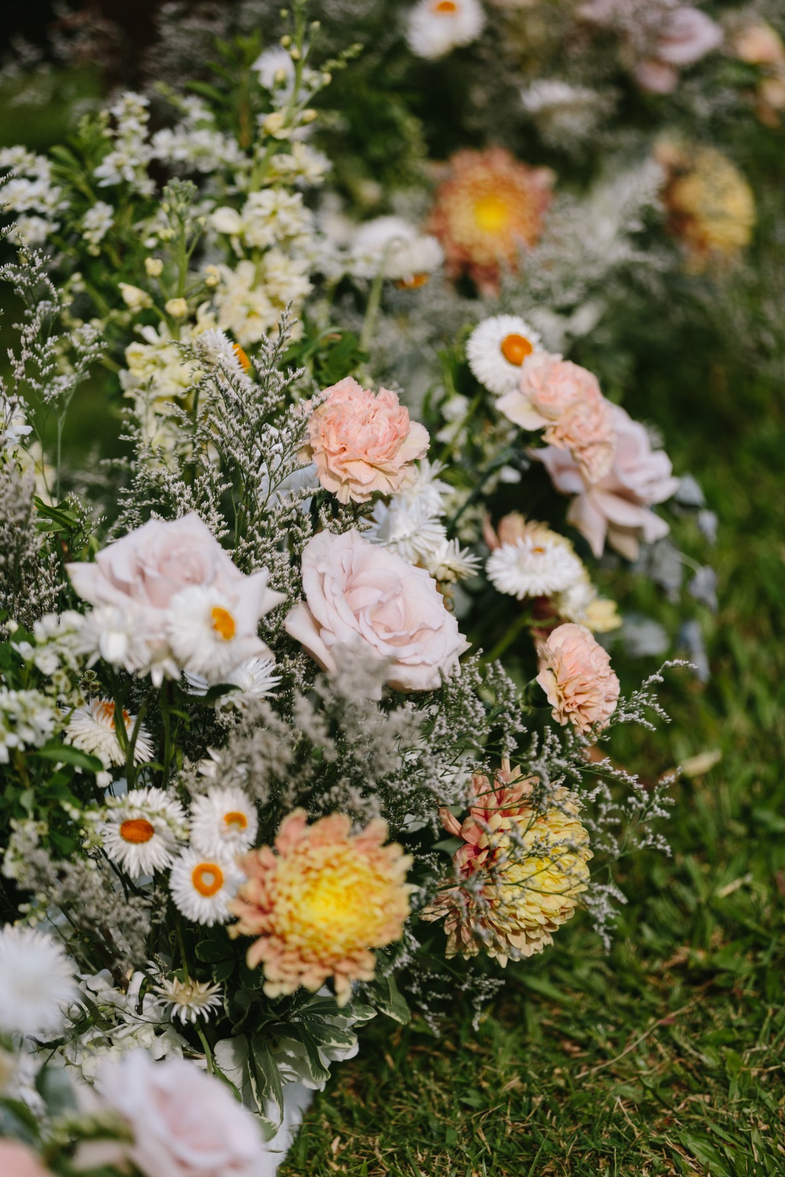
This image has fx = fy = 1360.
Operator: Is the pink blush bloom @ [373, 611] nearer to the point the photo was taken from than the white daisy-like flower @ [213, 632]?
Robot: nope
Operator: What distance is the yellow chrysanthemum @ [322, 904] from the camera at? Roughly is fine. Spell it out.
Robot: six hundred thirty-five millimetres
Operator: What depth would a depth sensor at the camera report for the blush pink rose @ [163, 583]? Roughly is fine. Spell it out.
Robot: six hundred fifty-one millimetres
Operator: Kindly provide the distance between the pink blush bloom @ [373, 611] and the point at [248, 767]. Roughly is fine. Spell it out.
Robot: one hundred eight millimetres
